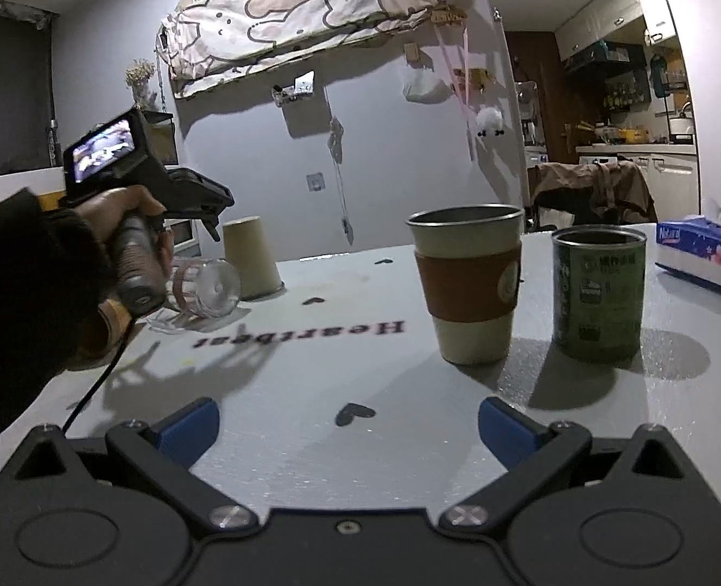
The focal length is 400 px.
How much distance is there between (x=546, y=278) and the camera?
0.42 metres

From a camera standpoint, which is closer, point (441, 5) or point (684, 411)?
point (684, 411)

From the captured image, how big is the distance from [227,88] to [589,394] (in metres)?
1.35

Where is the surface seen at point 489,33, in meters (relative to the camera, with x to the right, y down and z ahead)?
(0.405, -0.805, 1.020)

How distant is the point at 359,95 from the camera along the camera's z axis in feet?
3.76

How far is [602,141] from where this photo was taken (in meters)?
2.48

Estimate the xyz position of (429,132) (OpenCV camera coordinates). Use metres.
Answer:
(0.213, -0.490, 1.158)

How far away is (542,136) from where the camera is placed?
2.91 metres

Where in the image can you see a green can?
[598, 292]

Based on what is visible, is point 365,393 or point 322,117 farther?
point 322,117

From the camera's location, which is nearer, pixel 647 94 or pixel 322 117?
pixel 322 117

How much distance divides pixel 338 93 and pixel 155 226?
1.00 metres

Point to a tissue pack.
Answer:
(706,255)

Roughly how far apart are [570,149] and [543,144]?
0.788ft

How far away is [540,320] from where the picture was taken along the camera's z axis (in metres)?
0.32

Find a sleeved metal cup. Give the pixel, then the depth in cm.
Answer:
(471, 281), 24.6 cm

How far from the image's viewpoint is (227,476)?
0.637 feet

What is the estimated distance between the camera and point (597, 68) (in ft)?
7.47

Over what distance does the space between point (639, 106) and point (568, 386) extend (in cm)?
314.9

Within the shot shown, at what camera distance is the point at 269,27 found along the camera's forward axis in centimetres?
106.8
